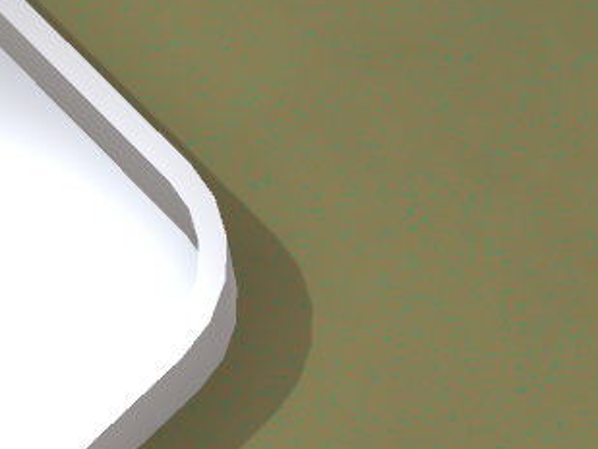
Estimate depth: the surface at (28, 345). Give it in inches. 12.2 inches
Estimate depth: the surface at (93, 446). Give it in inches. 10.1 inches
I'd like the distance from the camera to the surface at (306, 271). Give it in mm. 320 millimeters
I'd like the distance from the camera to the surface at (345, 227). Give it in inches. 12.8 inches
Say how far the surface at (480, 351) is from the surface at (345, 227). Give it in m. 0.057 meters
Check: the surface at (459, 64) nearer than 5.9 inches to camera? nope
